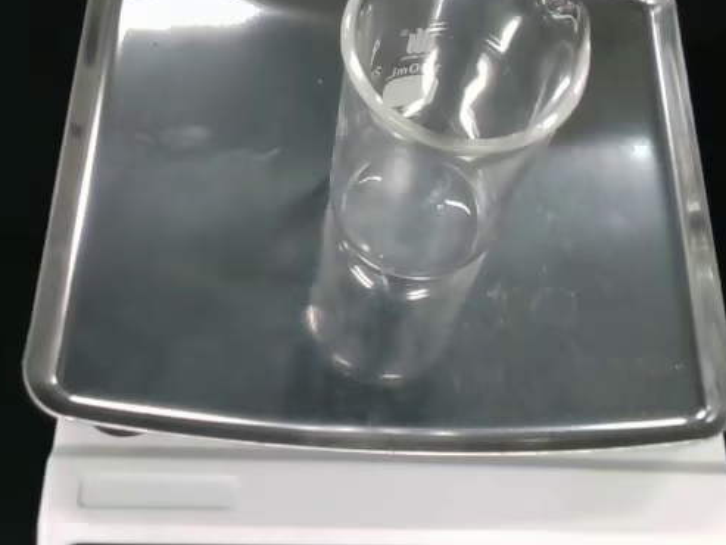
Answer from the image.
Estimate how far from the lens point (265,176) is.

It's 25.5 cm away.

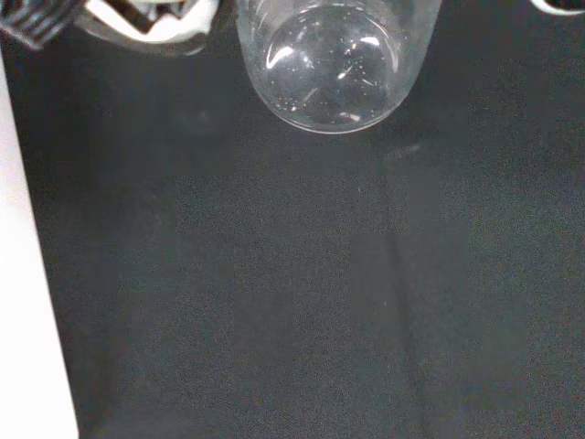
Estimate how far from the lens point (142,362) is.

It's 24.6 cm away.

